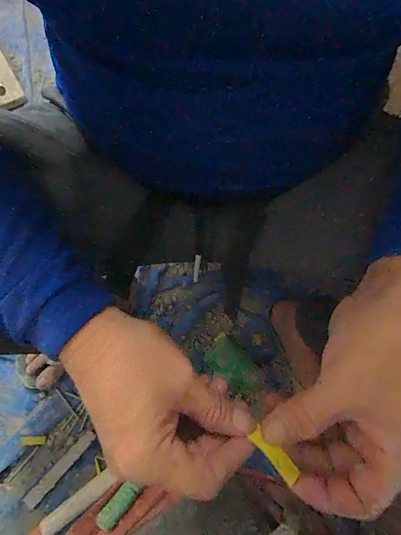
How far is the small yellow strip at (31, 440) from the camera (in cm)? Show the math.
Edges: (20, 441), (46, 440)
Physical size: about 4.8 cm
Apparent size = sqrt((46 - 20)^2 + (441 - 440)^2) = 26 px
Focal length: about 310 px
Depth = focal length * physical size / apparent size = 310 * 4.8 / 26 = 57.2 cm
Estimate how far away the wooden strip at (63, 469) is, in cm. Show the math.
Edges: (94, 433), (26, 505)
Physical size: about 17.5 cm
Apparent size = sqrt((94 - 26)^2 + (505 - 433)^2) = 99 px
Depth = focal length * physical size / apparent size = 310 * 17.5 / 99 = 54.8 cm
